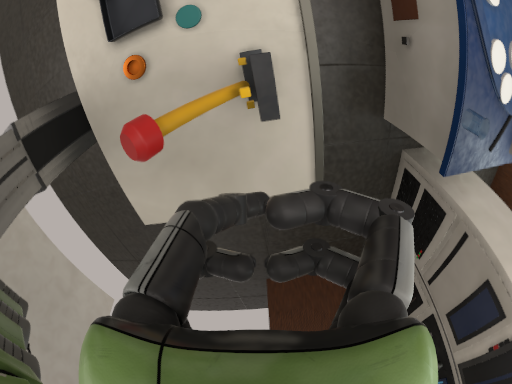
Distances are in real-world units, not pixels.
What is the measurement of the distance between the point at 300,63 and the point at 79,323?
4869 millimetres

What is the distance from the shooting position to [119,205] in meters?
1.811

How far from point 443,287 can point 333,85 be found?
5.604 ft

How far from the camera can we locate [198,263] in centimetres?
6.2

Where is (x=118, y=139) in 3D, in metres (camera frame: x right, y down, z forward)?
(-0.491, -0.188, 0.610)

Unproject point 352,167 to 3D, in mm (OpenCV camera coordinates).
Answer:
(818, -208, 1616)

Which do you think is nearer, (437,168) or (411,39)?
(411,39)

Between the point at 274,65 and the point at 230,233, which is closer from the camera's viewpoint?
the point at 274,65

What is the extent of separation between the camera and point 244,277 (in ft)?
0.333

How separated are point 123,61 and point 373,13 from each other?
1497 millimetres

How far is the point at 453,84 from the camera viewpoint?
0.546 meters

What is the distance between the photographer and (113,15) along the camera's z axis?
0.348 meters

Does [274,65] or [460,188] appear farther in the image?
[460,188]

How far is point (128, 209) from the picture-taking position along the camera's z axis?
6.052ft

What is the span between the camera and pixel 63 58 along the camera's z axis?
2.897 ft

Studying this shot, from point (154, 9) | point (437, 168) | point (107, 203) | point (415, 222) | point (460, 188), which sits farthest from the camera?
point (107, 203)

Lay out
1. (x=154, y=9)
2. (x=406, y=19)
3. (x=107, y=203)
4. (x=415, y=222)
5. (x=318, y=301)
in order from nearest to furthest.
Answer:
(x=154, y=9)
(x=406, y=19)
(x=415, y=222)
(x=107, y=203)
(x=318, y=301)

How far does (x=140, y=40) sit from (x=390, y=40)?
4.575ft

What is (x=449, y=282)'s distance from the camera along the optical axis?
3.015ft

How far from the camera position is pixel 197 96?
0.549m

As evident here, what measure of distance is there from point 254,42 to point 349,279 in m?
0.583

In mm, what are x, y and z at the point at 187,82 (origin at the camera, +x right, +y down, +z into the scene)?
(-199, -318, 520)

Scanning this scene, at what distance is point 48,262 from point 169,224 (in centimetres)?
426.7
